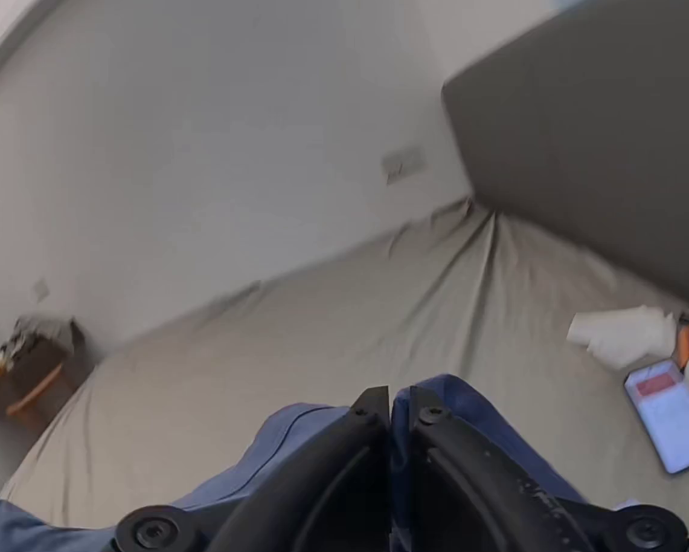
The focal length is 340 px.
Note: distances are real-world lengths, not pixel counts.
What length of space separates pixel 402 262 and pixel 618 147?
747mm

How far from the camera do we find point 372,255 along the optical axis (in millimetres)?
1273

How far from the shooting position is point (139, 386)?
1.05 m

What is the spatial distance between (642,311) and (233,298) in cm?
146.4

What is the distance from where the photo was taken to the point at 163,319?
163.7 cm

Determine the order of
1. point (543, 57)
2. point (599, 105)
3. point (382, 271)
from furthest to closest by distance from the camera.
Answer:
point (382, 271), point (543, 57), point (599, 105)

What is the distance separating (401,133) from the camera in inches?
51.15

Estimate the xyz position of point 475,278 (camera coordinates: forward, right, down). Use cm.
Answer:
(78.2, 31.3, 0.9)

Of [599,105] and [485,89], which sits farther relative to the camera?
[485,89]

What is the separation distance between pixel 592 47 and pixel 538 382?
1.710ft

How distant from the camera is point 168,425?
0.76 meters

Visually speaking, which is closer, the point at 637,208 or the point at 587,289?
the point at 637,208

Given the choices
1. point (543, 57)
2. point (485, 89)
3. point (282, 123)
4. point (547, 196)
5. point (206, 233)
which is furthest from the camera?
point (206, 233)

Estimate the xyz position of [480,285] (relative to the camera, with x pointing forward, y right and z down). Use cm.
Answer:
(74.2, 30.9, 2.6)

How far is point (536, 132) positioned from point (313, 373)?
0.73m

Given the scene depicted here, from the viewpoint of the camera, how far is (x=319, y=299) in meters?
1.09

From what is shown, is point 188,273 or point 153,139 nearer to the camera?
point 153,139

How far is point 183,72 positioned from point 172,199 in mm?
562

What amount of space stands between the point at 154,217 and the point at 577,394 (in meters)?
1.67

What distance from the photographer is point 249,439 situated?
60.6 centimetres

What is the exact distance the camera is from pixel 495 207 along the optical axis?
112.2cm

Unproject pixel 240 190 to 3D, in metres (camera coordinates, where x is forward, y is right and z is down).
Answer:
(1.409, -0.453, -0.353)

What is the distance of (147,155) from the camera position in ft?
4.47
